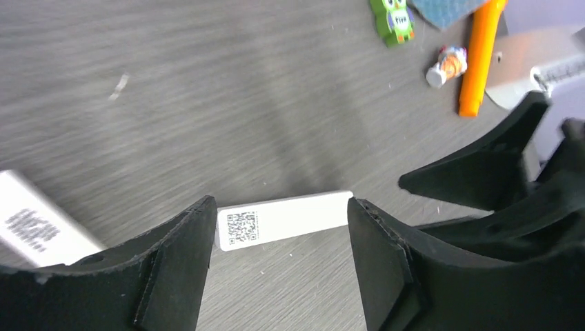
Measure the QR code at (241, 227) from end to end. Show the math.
Real span ~ 2.6 cm
Edges: (227, 229), (257, 226)
Span in pixels = sqrt((257 - 227)**2 + (229 - 226)**2) = 30 px
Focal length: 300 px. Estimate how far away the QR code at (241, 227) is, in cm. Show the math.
Depth = focal length * real span / span in pixels = 300 * 2.6 / 30 = 26.0 cm
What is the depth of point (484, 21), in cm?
46.6
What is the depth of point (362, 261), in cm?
12.8
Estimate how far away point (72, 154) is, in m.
0.21
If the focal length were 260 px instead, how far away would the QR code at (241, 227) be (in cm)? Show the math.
Depth = focal length * real span / span in pixels = 260 * 2.6 / 30 = 22.5 cm
